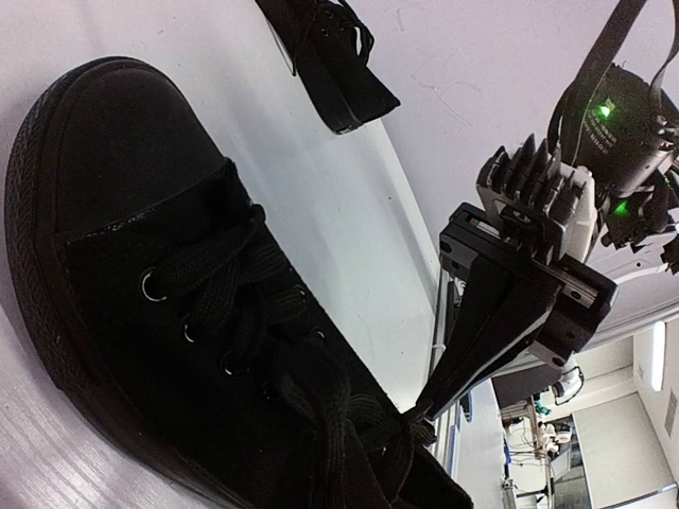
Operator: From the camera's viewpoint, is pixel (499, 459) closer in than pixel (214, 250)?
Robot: no
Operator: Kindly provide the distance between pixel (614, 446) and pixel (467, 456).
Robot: ~5.22 meters
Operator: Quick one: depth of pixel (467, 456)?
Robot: ~0.43 meters
